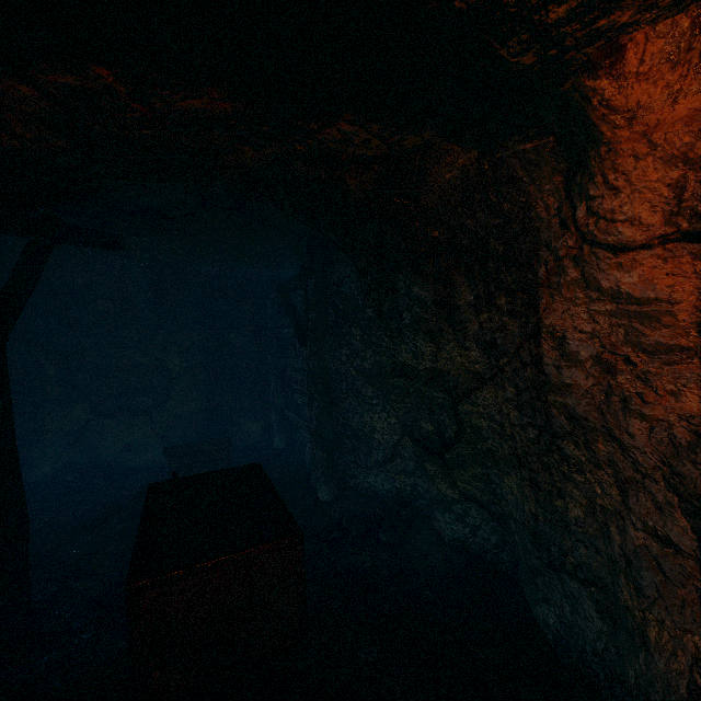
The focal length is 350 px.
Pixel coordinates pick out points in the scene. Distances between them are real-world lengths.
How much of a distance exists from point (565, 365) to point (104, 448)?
928cm

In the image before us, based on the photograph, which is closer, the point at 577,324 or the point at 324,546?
the point at 577,324

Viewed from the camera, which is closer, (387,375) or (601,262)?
(601,262)

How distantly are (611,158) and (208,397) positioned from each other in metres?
8.58

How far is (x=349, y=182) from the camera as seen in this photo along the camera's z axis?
3.29 m

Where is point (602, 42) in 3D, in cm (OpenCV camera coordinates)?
(134, -164, 186)

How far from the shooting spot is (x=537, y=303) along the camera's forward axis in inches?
116

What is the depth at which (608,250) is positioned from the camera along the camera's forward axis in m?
2.32

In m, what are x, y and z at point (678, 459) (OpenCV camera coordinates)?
(1.98, 0.66, 2.12)

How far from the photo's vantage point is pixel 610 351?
96.2 inches

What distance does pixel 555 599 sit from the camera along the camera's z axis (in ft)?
10.3

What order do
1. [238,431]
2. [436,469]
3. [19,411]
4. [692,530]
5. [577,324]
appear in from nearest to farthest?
1. [692,530]
2. [577,324]
3. [436,469]
4. [19,411]
5. [238,431]

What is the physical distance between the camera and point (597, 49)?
6.22ft

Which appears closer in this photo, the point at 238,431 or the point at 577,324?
the point at 577,324

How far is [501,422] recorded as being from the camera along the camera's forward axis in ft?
11.8

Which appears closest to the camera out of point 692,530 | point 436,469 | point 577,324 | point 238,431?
point 692,530

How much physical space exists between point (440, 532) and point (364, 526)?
3.59 ft

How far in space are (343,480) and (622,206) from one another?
5839mm

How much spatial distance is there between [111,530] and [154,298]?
471 cm

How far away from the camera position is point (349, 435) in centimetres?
666

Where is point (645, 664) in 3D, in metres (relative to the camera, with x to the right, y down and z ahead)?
(1.86, 1.98, 2.21)

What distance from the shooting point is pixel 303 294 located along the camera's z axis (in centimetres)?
640

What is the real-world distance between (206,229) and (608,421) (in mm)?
5188
